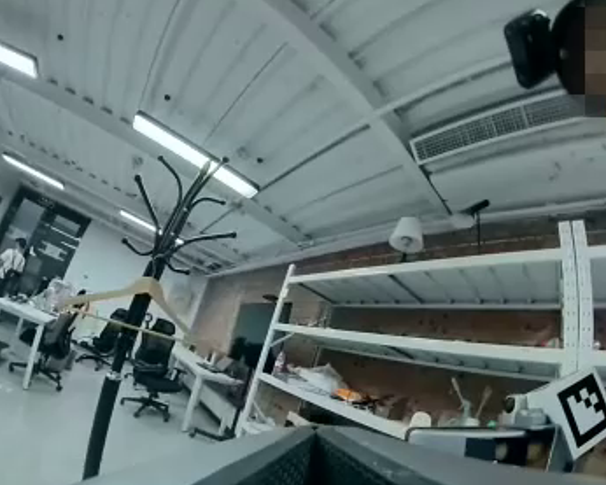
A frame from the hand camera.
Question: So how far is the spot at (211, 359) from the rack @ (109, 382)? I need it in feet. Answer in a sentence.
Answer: I'd say 11.8 ft.

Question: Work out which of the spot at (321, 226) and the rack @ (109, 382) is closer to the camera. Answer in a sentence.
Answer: It's the rack @ (109, 382).

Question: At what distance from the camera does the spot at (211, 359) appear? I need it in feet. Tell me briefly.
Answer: 12.3 ft from the camera.

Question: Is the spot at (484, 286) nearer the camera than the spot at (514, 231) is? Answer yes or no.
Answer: Yes

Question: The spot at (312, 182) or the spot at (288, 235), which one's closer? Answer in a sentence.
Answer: The nearer one is the spot at (312, 182).

